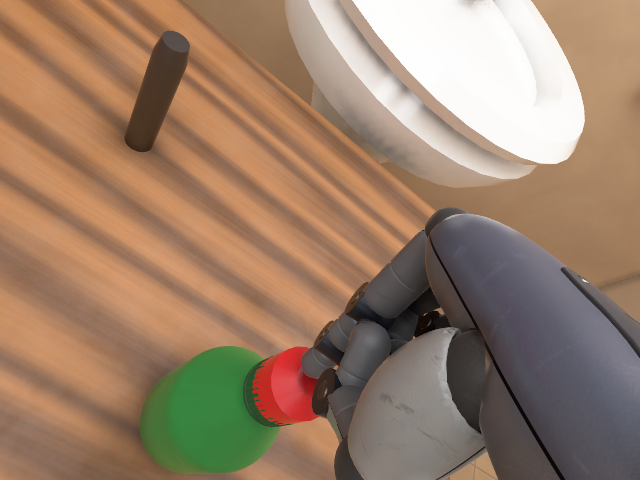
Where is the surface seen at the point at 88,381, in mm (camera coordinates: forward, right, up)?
(300, -165, -101)

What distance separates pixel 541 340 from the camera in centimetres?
8.1

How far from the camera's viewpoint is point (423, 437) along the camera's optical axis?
9.4 cm

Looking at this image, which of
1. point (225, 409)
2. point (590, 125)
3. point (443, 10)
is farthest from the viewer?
point (590, 125)

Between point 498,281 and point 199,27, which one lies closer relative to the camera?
point 498,281

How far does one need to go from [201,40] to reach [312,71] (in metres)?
0.172

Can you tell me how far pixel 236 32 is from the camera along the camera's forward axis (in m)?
1.570

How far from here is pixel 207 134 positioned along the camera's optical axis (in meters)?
0.450

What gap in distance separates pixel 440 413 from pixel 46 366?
11.68 inches

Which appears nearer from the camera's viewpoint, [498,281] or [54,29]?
[498,281]

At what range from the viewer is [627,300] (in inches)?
68.83

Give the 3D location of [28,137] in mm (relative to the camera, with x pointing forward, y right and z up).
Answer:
(347, -240, 84)

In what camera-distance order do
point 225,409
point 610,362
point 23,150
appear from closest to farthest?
point 610,362 < point 225,409 < point 23,150

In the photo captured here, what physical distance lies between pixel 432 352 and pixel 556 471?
0.110 feet

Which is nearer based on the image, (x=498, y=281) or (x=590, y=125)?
(x=498, y=281)

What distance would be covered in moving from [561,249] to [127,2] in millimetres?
1863

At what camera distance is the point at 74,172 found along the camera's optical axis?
35.6 centimetres

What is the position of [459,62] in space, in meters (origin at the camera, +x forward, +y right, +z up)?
(0.529, 0.175, 0.223)

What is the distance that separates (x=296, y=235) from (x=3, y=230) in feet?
0.838

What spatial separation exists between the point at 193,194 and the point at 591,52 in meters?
1.352

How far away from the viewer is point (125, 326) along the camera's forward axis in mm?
328

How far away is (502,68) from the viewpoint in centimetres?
70.8

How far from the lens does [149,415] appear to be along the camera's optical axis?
28.1 centimetres
